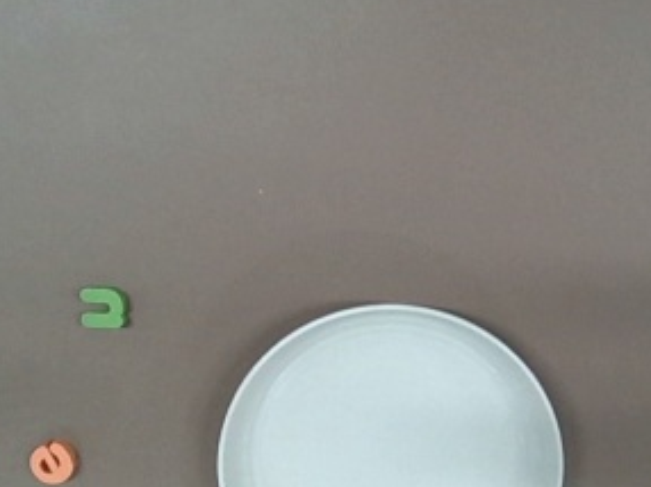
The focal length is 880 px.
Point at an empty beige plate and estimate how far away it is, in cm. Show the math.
Pixel: (390, 465)
Edges: (217, 466), (565, 466)
Size in pixels = 565 - 217 = 348 px
True size ≈ 20.1 cm
Distance = focal length × true size / size in pixels = 880 × 20.1 / 348 = 50.8 cm
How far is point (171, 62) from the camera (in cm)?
47.8
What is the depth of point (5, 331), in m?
0.513
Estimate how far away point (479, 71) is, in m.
0.478
